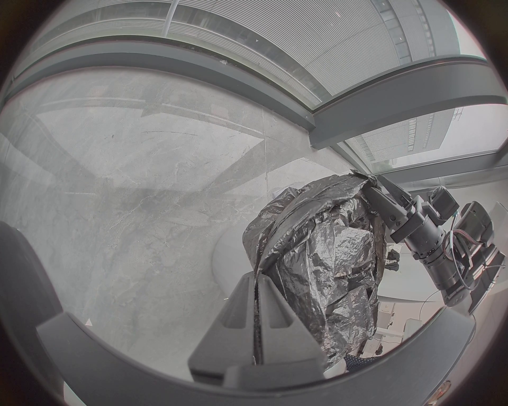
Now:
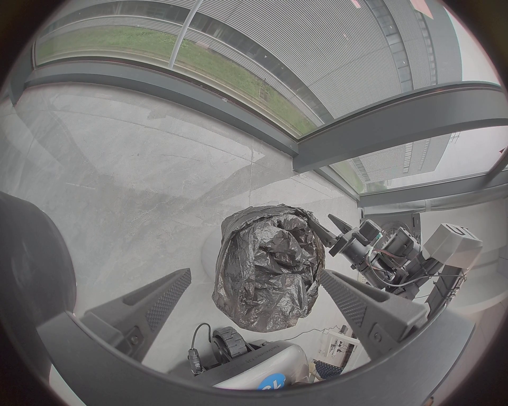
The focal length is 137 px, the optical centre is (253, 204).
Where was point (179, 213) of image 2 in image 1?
[174, 209]
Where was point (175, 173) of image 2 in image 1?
[164, 154]
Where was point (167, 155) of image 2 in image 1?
[151, 131]
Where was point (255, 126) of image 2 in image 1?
[264, 93]
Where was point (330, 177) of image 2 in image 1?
[347, 154]
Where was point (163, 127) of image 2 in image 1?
[145, 98]
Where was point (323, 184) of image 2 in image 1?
[341, 162]
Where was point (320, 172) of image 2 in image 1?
[336, 149]
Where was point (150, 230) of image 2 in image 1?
[136, 238]
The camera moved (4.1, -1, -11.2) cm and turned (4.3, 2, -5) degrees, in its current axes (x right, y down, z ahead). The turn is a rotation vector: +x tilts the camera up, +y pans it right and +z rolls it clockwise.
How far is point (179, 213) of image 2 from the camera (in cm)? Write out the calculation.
Match in image 1: (174, 209)
Lens distortion: too large to triangulate
Depth ≈ 34.2 cm
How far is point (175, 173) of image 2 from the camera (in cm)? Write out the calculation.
Match in image 1: (164, 154)
Lens distortion: too large to triangulate
Depth ≈ 34.1 cm
